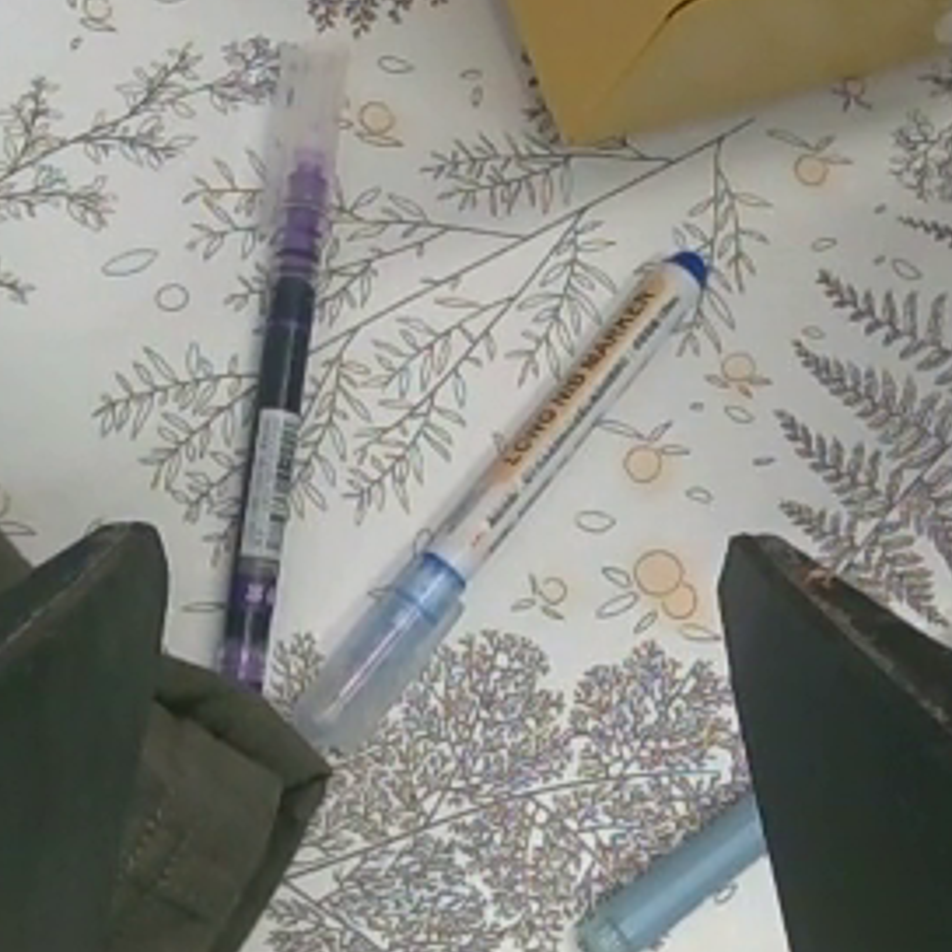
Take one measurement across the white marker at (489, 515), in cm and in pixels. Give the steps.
Actual span ≈ 13.2 cm
Endpoints: (315, 743), (689, 254)
Span in pixels = sqrt((689 - 315)^2 + (743 - 254)^2) = 616 px
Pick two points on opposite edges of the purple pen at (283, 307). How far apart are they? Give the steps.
Actual span ≈ 13.7 cm
Endpoints: (238, 681), (315, 46)
Span in pixels = sqrt((315 - 238)^2 + (681 - 46)^2) = 640 px
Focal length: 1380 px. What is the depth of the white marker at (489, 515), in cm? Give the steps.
Distance from the camera = focal length * actual span / span in pixels = 1380 * 13.2 / 616 = 29.6 cm
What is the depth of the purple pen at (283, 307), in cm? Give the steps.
Distance from the camera = focal length * actual span / span in pixels = 1380 * 13.7 / 640 = 29.5 cm
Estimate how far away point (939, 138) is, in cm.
34.5
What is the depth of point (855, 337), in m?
0.325
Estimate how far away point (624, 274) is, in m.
0.313
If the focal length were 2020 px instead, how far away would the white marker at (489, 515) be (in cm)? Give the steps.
Distance from the camera = focal length * actual span / span in pixels = 2020 * 13.2 / 616 = 43.3 cm
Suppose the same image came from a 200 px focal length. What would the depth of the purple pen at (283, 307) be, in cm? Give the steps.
Distance from the camera = focal length * actual span / span in pixels = 200 * 13.7 / 640 = 4.3 cm
